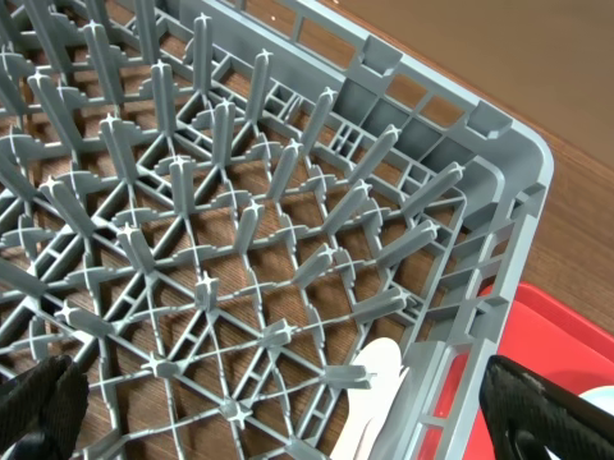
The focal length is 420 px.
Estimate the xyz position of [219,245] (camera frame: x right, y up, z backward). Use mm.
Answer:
(-71, -13, -330)

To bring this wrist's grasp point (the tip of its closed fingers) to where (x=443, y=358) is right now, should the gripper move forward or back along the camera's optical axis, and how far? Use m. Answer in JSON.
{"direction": "forward", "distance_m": 0.183}

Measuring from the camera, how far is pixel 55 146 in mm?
315

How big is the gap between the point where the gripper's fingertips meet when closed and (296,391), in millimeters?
223

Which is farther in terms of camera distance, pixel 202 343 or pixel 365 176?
pixel 365 176

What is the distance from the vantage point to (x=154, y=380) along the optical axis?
0.287 meters

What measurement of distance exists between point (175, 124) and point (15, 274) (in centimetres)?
16.1

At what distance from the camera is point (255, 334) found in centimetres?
30.5

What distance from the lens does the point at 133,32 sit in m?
0.372

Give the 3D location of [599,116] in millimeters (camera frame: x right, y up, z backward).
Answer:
(279, 109, -413)

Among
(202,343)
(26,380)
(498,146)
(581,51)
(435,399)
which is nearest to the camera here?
(26,380)

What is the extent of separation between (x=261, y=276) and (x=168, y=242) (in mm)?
78

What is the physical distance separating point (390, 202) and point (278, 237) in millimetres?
111

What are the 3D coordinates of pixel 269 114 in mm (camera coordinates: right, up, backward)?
(-34, 103, -370)

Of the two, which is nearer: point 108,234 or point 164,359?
point 164,359

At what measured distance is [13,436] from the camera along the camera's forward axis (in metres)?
0.069

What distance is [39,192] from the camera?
30.1cm

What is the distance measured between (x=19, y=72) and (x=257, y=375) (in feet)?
0.999

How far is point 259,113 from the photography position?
1.164ft

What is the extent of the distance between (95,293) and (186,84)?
0.207 m

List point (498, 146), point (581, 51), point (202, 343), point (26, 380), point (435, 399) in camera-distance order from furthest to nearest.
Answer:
point (581, 51), point (498, 146), point (202, 343), point (435, 399), point (26, 380)

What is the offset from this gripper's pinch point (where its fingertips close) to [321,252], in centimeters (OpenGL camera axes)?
(1.6, 2.0, -17.7)

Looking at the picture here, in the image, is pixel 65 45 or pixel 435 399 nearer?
pixel 435 399

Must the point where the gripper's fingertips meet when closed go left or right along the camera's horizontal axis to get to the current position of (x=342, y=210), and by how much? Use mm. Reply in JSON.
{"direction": "right", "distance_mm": 32}

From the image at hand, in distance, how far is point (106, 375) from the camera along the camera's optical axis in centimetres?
27.4

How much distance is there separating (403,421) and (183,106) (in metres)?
0.307

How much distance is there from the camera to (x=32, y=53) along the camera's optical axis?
353mm
